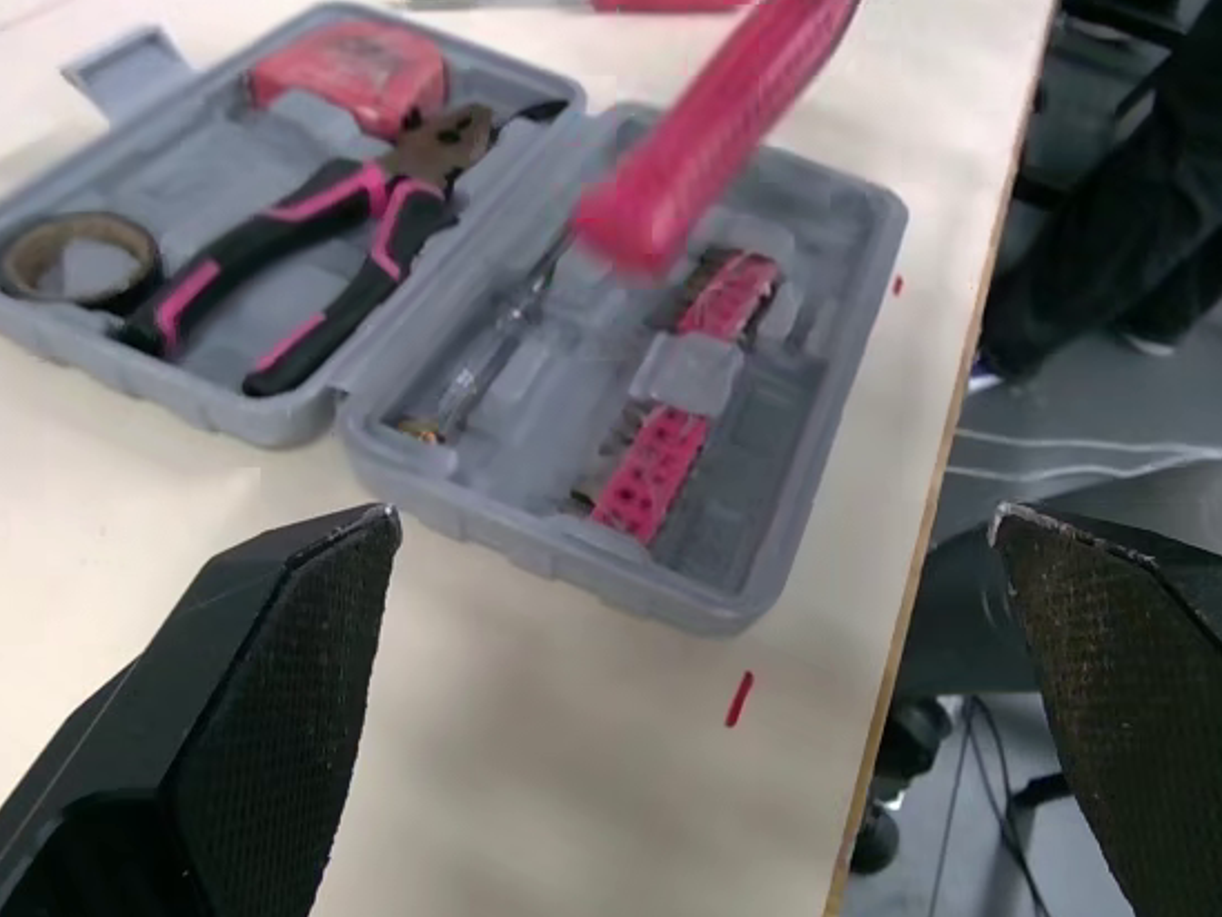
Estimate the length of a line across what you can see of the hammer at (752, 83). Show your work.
Physical size: about 2.1 cm
Endpoints: (715, 54), (785, 109)
Apparent size = sqrt((785 - 715)^2 + (109 - 54)^2) = 89 px
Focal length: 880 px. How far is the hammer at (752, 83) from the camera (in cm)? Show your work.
Depth = focal length * physical size / apparent size = 880 * 2.1 / 89 = 20.8 cm
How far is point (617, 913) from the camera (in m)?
0.178
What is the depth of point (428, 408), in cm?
24.0
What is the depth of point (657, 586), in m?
0.206
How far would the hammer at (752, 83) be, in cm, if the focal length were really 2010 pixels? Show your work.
Depth = focal length * physical size / apparent size = 2010 * 2.1 / 89 = 47.4 cm
